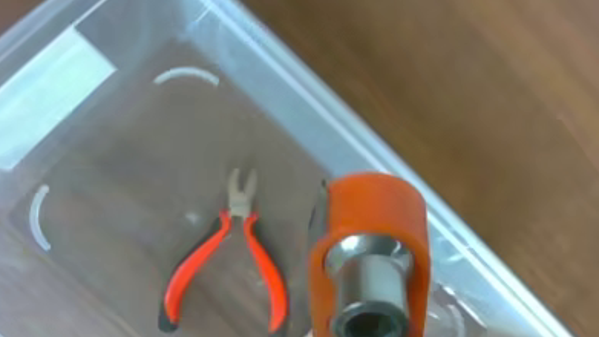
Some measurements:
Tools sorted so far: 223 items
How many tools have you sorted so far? 223 items
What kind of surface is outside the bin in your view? A brown, wood-like surface
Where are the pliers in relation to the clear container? The pliers are lying inside the clear plastic container.
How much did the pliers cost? I can't tell the price of the pliers from what I see.
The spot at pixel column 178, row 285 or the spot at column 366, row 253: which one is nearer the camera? spot at column 366, row 253
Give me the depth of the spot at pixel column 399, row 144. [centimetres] 34.2
